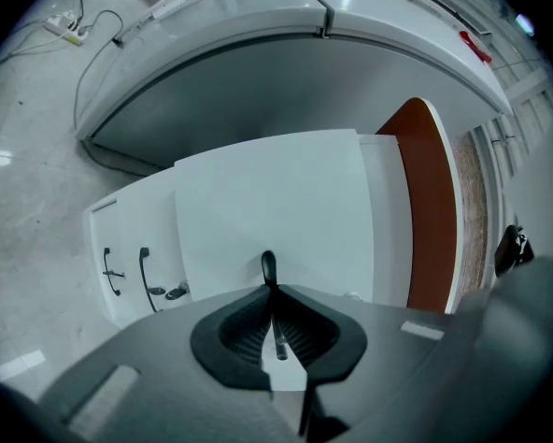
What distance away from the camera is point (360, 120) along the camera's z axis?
358 mm

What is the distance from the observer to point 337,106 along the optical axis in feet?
0.997

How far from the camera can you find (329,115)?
35.0 cm

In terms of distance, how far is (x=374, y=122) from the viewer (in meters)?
0.362

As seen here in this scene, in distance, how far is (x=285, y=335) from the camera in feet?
0.304

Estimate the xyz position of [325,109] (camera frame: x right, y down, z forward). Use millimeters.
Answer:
(141, -316, 325)

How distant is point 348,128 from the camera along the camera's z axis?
1.364ft

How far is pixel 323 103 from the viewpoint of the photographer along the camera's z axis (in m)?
0.297

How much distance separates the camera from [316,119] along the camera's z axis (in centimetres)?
37.2

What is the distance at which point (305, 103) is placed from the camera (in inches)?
11.73
